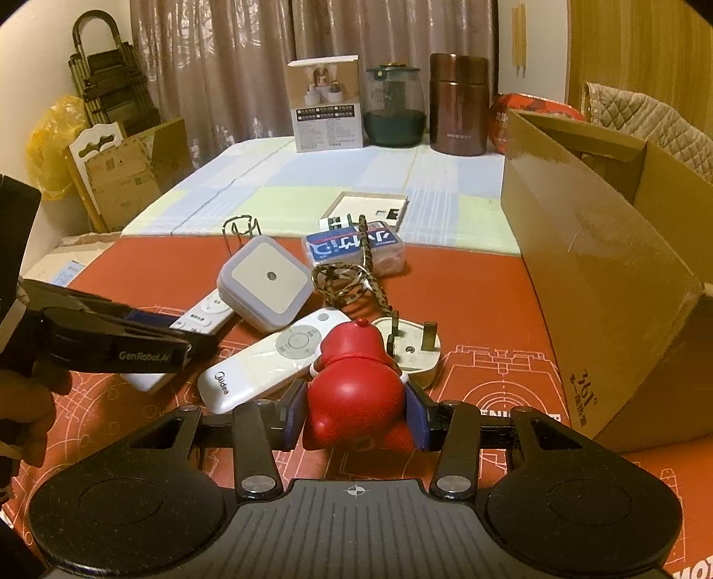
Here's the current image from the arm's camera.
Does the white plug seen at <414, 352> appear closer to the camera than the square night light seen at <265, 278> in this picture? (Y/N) Y
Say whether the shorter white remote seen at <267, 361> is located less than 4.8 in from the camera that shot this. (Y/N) N
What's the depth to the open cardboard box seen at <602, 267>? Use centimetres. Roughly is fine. 14 cm
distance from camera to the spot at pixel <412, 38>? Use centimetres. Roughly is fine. 104 cm
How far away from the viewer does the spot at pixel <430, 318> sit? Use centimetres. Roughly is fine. 25 cm
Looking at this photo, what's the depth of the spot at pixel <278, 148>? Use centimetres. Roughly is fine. 63 cm
